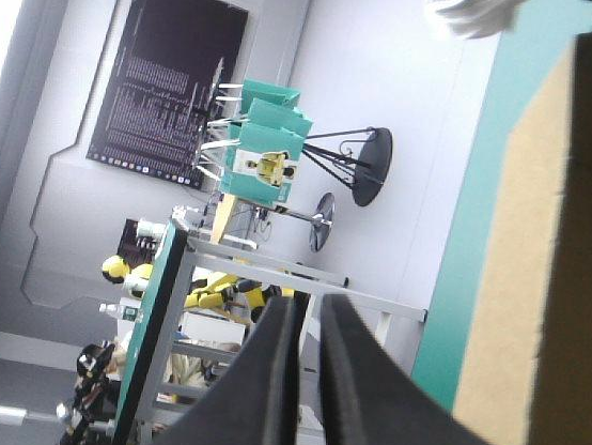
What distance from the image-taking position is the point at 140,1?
201.15 inches

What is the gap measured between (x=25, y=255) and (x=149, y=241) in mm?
2895

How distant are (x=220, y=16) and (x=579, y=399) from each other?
5475 mm

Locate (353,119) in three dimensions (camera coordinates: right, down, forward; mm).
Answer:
(384, -695, 3511)

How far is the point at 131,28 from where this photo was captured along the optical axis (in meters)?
5.123

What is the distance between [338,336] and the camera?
9.6 cm

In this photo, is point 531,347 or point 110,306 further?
point 110,306

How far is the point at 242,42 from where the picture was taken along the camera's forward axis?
527.2 cm

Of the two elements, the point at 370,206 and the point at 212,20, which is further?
the point at 212,20

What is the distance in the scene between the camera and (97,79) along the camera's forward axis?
5.121 m

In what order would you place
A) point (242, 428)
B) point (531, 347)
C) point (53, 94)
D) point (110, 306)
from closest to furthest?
point (242, 428) → point (531, 347) → point (110, 306) → point (53, 94)

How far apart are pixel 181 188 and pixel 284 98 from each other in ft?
8.971

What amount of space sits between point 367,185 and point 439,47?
82.3cm

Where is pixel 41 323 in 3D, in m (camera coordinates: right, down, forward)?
(-2.360, 0.931, 5.045)

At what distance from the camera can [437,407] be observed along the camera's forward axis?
0.075 m

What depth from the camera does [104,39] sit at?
5116 millimetres

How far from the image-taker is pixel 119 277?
3169 mm

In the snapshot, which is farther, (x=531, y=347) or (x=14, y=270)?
(x=14, y=270)

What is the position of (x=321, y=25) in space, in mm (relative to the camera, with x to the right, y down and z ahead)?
(241, -1898, 4994)

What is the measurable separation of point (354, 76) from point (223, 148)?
1385 millimetres

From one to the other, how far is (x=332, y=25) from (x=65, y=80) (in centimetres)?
260.5

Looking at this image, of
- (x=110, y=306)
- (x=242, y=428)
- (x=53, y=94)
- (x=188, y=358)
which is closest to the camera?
(x=242, y=428)

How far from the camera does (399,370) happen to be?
8.5cm
